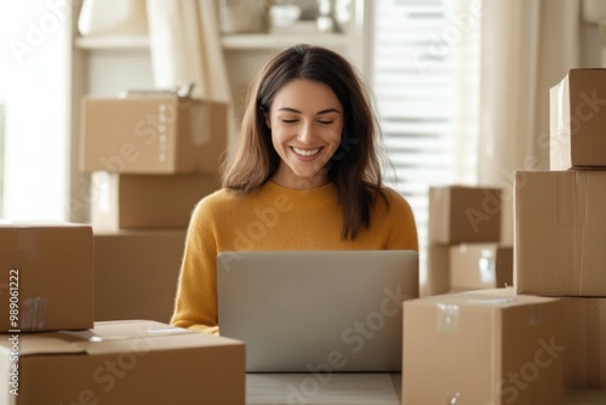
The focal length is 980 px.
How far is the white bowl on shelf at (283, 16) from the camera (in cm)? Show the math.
Edge pixels: (269, 13), (301, 13)
True size ≈ 12.4 cm
Size in pixels = 301 - 269 = 32 px
Depth = focal length × true size / size in pixels = 980 × 12.4 / 32 = 379.8 cm
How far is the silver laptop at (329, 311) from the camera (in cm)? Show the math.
Edge pixels: (217, 299), (417, 296)
True size ≈ 32.9 cm
Size in pixels = √((417 - 217)² + (299 - 296)²) = 200 px
Depth = focal length × true size / size in pixels = 980 × 32.9 / 200 = 161.2 cm
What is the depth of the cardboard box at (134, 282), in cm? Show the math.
Edge pixels: (139, 230), (139, 318)
True size ≈ 27.3 cm
Size in pixels = 318 - 230 = 88 px
Depth = focal length × true size / size in pixels = 980 × 27.3 / 88 = 304.0 cm
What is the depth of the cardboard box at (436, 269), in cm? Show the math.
Edge pixels: (441, 244), (435, 295)
True size ≈ 17.8 cm
Size in pixels = √((441 - 435)² + (295 - 244)²) = 51 px
Depth = focal length × true size / size in pixels = 980 × 17.8 / 51 = 342.0 cm
